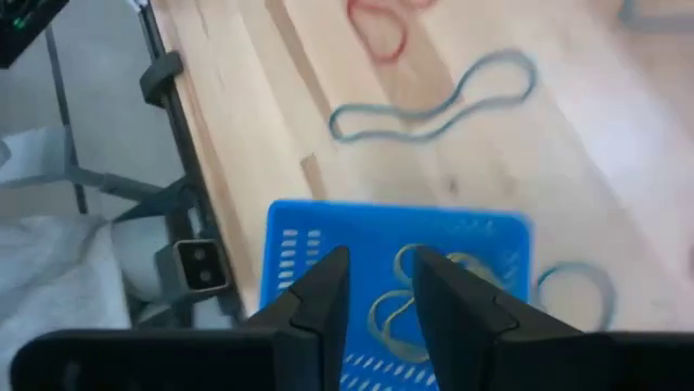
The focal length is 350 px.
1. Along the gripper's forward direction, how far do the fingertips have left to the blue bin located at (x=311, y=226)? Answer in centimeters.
Roughly 13.7 cm.
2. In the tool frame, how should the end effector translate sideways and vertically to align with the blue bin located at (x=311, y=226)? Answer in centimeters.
Left 3.8 cm, down 5.4 cm.
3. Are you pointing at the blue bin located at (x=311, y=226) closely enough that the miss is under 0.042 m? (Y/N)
N
